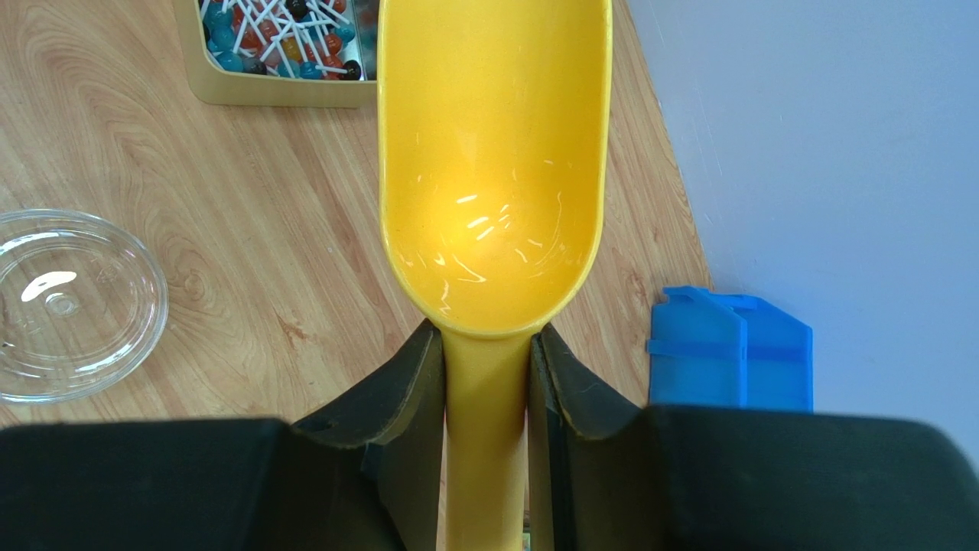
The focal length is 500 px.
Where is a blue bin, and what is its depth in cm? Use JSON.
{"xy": [729, 347], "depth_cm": 47.4}
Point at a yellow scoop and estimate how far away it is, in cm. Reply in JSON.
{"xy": [494, 67], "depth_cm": 12.4}
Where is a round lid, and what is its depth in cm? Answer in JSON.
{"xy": [82, 284], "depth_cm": 25.8}
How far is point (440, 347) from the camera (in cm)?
12.1
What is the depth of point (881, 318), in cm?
52.9
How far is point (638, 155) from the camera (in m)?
0.569
